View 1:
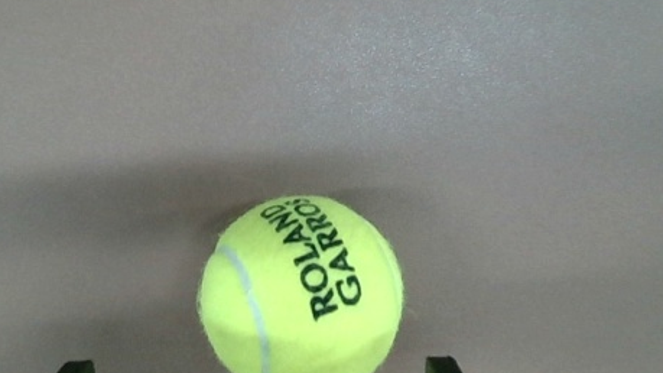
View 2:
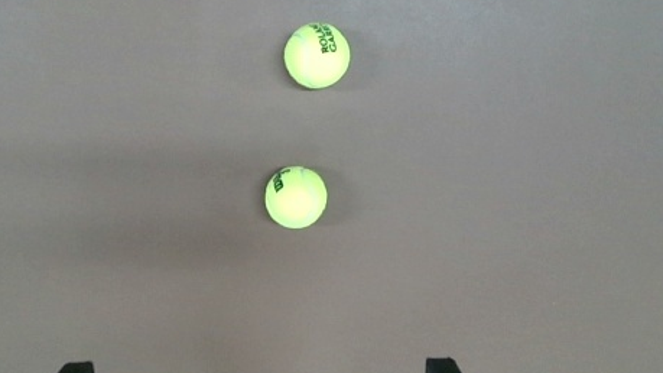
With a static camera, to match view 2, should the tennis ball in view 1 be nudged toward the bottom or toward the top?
toward the top

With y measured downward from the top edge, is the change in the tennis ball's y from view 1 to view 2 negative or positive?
negative

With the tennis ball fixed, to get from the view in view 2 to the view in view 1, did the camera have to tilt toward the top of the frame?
yes

